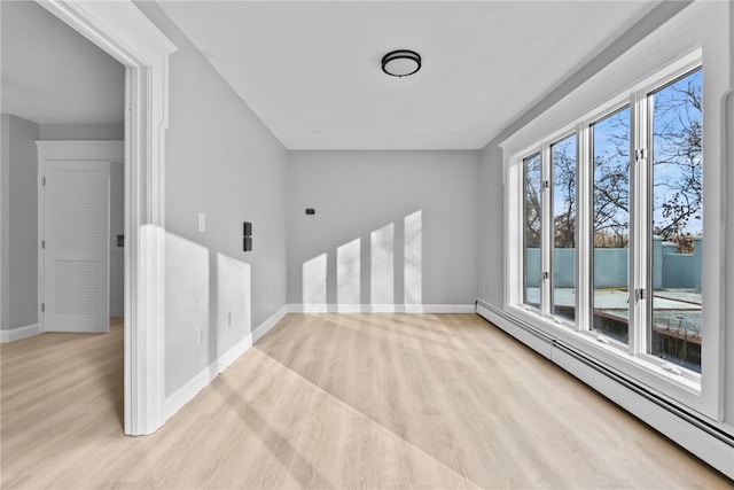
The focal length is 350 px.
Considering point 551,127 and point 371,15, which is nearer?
point 371,15

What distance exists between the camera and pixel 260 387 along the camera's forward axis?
2.71m

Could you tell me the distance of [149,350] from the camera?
204cm

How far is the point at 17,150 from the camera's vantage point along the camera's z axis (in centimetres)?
424

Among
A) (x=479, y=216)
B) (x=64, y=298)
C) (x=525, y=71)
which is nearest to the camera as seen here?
(x=525, y=71)

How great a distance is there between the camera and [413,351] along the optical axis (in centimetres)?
367

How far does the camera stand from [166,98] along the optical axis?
86.6 inches

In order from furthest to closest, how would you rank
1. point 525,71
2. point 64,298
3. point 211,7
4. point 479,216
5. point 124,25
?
point 479,216
point 64,298
point 525,71
point 211,7
point 124,25

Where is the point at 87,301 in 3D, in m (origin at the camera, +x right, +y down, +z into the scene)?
(-3.54, 0.71, 4.48)

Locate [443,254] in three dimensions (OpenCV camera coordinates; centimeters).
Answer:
(123, 15, 572)

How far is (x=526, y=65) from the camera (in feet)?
9.62

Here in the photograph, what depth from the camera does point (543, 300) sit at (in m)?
3.83

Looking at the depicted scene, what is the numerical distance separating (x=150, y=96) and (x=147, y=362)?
5.01ft

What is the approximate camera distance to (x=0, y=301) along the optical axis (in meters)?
4.06

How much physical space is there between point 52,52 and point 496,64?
11.7 ft

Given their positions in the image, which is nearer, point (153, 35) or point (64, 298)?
point (153, 35)

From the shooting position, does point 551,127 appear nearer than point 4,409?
No

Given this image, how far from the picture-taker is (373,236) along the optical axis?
226 inches

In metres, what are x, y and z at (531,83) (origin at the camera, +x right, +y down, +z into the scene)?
(1.51, -1.48, 3.25)

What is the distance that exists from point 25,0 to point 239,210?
198cm

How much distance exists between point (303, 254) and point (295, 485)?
431 centimetres

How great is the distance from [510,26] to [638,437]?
2664 millimetres

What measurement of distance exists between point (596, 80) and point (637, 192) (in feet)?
3.06
